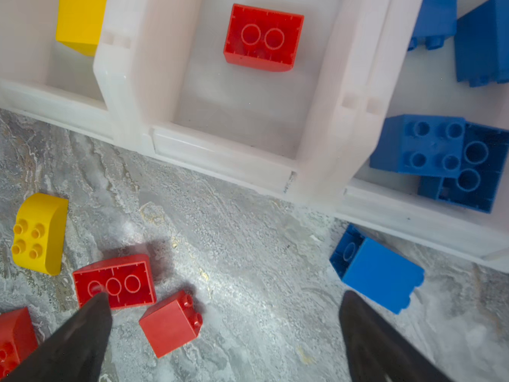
Q: False or true: from the camera, it is false that the red lego near (264,32) is right of the blue brick near (421,142)?
(a) false (b) true
A: (b) true
Q: Suppose a camera move to centre the blue brick near (421,142) is too small. Which side of centre will the blue brick near (421,142) still be on, right or left?
(a) left (b) right
A: (b) right
Q: In a y-up frame laid over the photo, is the y component of the offset vector from the blue brick near (421,142) toward the red lego near (264,32) negative or positive?
(a) positive (b) negative
A: (a) positive
Q: Which of the blue brick near (421,142) or the red lego near (264,32) would a wiper moving downward from the image's top border reach sooner?
(a) the blue brick (b) the red lego
A: (b) the red lego
